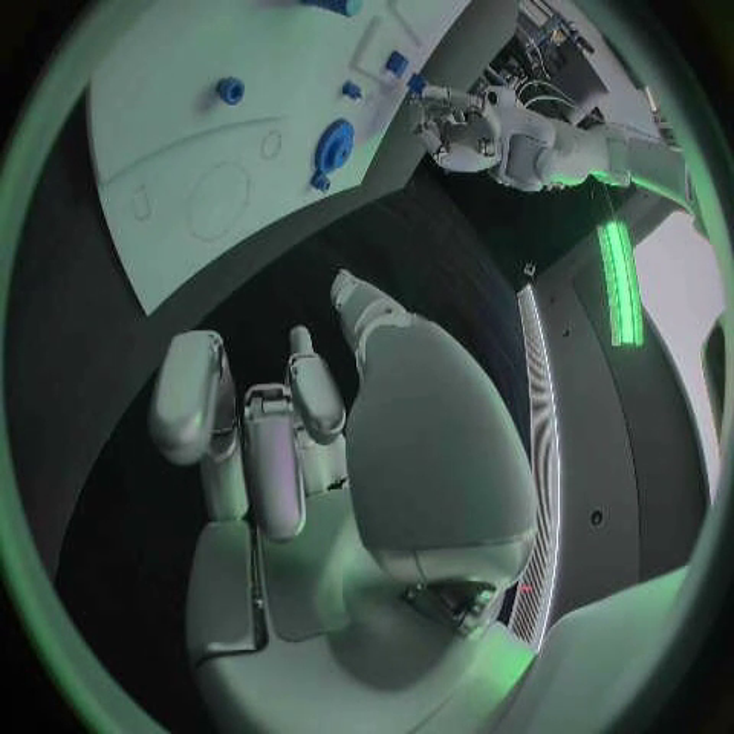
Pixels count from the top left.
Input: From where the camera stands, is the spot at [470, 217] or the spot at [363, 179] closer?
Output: The spot at [363, 179].
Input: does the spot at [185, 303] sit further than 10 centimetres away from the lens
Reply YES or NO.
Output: YES.
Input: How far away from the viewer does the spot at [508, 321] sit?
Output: Around 161 centimetres.
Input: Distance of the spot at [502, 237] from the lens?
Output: Around 193 centimetres.
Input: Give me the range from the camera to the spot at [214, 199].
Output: Around 12 centimetres.
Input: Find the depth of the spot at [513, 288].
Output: Around 216 centimetres.
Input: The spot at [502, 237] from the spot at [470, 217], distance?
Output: Around 43 centimetres.
